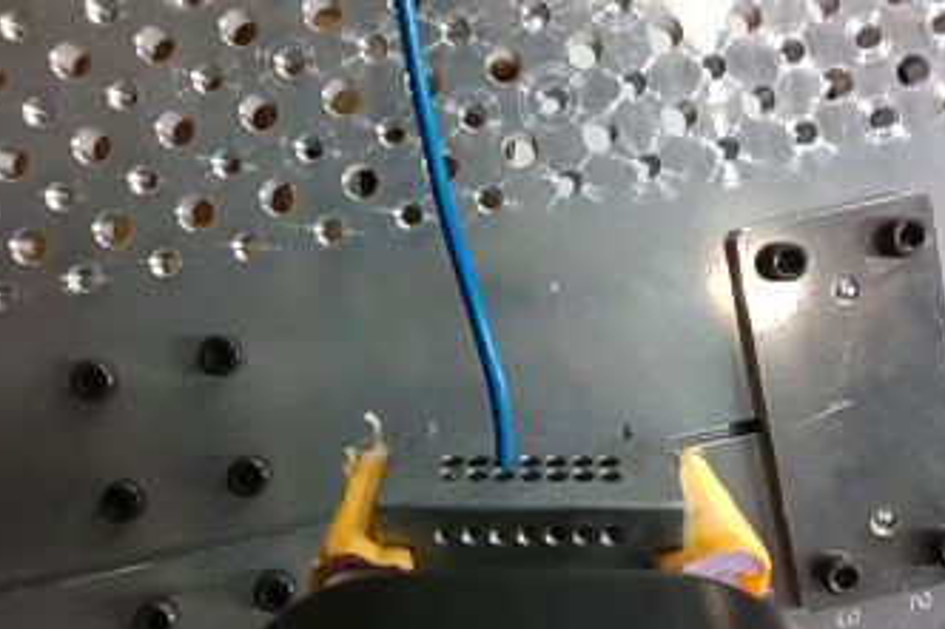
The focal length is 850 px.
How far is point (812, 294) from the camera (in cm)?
21.5
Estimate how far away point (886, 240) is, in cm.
21.2
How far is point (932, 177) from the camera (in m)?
0.219
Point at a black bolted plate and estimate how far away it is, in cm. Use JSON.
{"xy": [858, 399], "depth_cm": 21.9}
